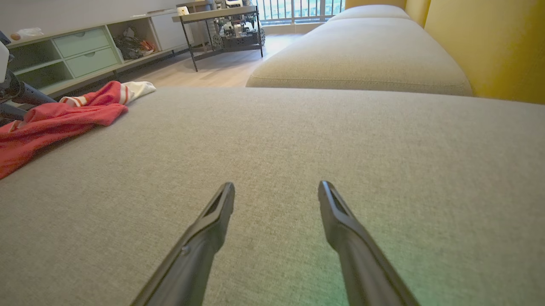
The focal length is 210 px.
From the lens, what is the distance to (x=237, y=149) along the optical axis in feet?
0.675

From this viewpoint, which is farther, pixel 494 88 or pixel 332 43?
pixel 332 43

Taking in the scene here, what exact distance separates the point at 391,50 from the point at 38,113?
0.753 meters

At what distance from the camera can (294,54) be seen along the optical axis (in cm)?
61.9

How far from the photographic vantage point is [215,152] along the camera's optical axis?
20.7cm

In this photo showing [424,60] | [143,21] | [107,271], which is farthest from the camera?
[143,21]

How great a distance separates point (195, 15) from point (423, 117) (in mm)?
2178

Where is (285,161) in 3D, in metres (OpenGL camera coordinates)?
(0.011, 0.008, -0.184)

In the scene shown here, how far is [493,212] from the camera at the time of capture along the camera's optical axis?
125 millimetres

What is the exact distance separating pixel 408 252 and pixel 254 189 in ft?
0.348

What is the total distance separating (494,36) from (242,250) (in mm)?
659

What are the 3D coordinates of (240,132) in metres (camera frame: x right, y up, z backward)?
(-0.035, 0.042, -0.232)

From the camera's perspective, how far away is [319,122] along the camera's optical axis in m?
0.231

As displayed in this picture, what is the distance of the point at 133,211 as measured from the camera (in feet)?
0.534

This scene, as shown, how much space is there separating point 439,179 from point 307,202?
9.8 centimetres

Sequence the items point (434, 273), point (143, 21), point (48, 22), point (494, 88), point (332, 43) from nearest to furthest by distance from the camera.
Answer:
1. point (434, 273)
2. point (494, 88)
3. point (332, 43)
4. point (48, 22)
5. point (143, 21)

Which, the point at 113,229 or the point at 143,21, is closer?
the point at 113,229

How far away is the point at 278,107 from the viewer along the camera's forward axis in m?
0.278

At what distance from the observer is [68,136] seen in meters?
0.271

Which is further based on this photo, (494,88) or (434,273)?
(494,88)

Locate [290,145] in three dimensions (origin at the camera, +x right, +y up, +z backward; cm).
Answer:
(1.7, 2.4, -20.1)

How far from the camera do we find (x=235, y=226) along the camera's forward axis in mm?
141

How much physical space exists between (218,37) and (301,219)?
3.155 m
